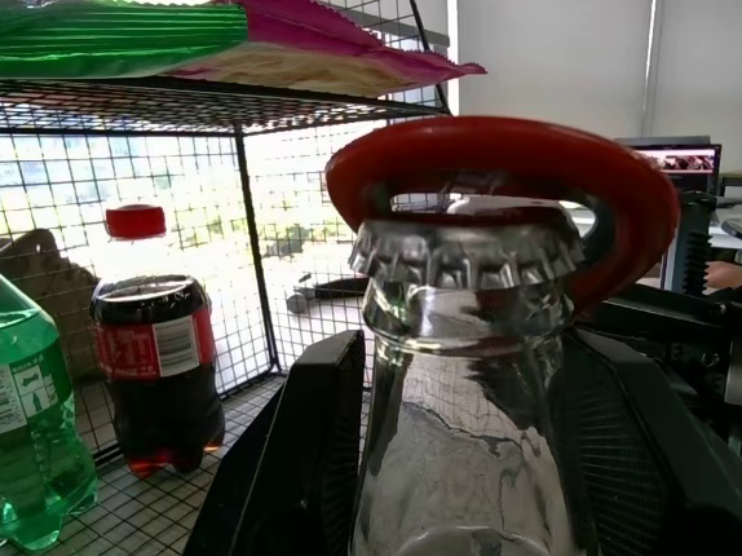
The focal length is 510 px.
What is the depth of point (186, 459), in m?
0.31
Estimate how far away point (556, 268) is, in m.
0.08
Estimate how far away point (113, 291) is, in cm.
28.2
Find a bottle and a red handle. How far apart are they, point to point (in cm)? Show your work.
Bottle: pixel (47, 468), depth: about 25.0 cm
Red handle: pixel (544, 160), depth: about 6.6 cm
Gap in the image plane: about 22.1 cm
Depth gap = 25.0 - 6.6 = 18.4 cm
Total distance = sqrt(gap in the image plane^2 + depth gap^2) = sqrt(22.1^2 + 18.4^2) = 28.8 cm
